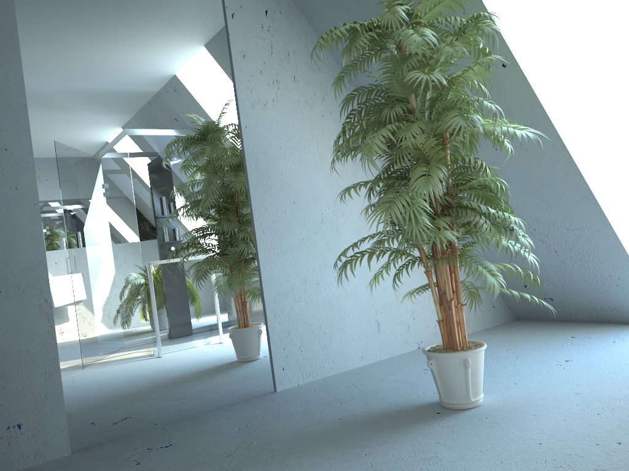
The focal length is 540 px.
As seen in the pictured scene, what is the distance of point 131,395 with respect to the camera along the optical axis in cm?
269

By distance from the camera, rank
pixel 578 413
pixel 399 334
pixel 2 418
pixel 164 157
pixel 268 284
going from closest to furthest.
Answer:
pixel 578 413 → pixel 2 418 → pixel 164 157 → pixel 268 284 → pixel 399 334

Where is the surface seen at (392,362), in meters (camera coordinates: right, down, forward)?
(0.50, 0.81, 3.47)

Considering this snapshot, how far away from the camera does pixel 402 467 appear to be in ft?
6.15

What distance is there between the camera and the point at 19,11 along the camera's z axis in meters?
2.57

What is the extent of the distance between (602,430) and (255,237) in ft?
6.37

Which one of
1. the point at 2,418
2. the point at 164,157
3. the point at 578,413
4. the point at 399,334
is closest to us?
the point at 578,413

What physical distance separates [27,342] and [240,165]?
142 centimetres

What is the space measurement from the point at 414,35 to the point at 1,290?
208 centimetres

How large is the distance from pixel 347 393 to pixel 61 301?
1.50m

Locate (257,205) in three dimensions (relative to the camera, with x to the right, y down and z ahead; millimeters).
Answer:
(-333, -173, 3160)

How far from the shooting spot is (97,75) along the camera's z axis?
2744 mm

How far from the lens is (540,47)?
294cm

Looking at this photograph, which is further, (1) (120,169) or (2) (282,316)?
(2) (282,316)

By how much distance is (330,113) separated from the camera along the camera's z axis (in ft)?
11.5

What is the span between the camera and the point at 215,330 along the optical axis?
2962 millimetres

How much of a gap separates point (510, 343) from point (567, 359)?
590mm

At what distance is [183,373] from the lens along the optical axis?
112 inches

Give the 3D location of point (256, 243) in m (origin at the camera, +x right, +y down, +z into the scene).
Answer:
(-0.33, 0.05, 3.14)

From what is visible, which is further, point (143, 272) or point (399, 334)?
point (399, 334)

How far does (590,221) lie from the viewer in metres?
3.25

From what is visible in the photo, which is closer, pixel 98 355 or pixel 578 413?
pixel 578 413

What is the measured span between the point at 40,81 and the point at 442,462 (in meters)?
2.42
